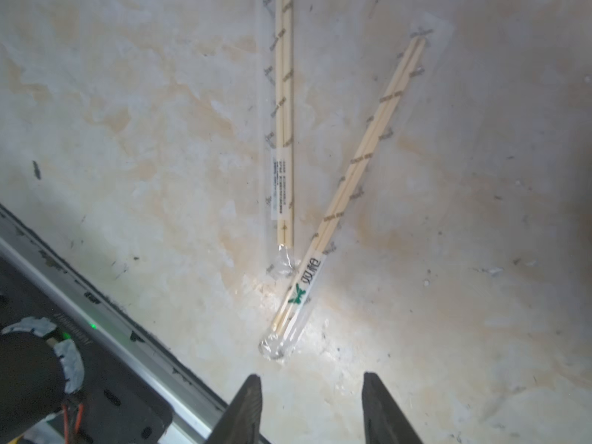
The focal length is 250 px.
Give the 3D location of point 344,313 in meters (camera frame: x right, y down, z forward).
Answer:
(0.034, 0.059, 0.168)

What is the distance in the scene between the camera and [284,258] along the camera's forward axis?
17.4cm

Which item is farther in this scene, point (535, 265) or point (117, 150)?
point (117, 150)

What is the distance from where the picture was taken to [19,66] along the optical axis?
0.200 meters

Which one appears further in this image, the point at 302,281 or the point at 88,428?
the point at 88,428

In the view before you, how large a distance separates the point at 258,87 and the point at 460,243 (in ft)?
0.532

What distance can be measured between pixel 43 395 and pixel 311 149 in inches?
9.34

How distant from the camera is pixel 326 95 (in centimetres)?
16.5

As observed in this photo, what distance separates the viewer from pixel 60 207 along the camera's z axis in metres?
0.202

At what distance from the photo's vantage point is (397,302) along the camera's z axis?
0.162m

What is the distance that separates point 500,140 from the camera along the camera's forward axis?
14.8 cm

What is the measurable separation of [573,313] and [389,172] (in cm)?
14.4

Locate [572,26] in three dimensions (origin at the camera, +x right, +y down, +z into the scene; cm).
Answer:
(16.1, -10.6, 14.1)

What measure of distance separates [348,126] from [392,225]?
6.7cm

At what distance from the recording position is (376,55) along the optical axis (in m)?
0.159

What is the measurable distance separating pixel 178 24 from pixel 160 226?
127 millimetres

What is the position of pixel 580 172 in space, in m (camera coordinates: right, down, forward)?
(0.173, -0.028, 0.141)

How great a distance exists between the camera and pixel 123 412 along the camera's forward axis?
18.6 centimetres

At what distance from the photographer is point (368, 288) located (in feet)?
0.542

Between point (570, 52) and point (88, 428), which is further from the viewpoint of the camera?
point (88, 428)

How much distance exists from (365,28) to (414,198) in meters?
0.104
